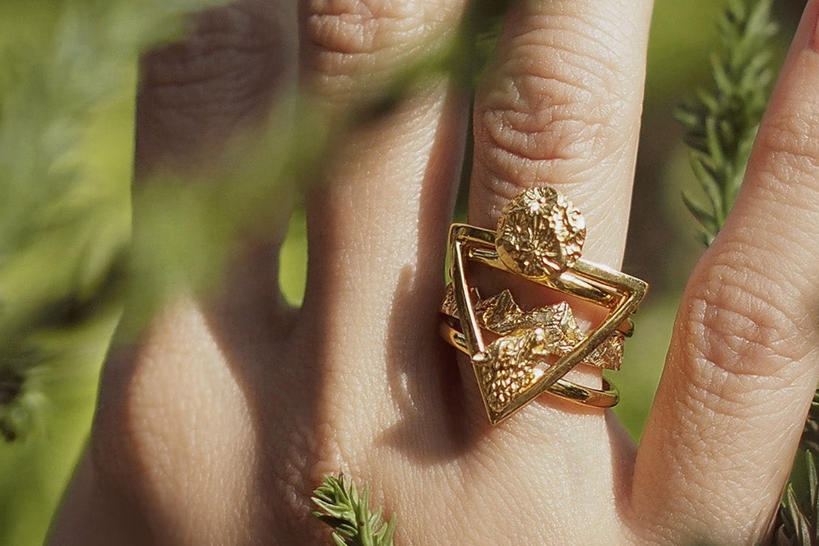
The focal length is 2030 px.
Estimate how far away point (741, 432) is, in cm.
20.6
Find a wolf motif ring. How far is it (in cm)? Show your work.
Location: (543, 329)
Endpoints: (512, 201), (569, 403)
Size in the image = sqrt((569 - 512)^2 + (403 - 201)^2) = 210 px
Physical size: about 2.1 cm
Depth = focal length * physical size / size in the image = 2030 * 2.1 / 210 = 20.3 cm
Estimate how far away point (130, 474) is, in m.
0.229
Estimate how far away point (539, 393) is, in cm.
20.5
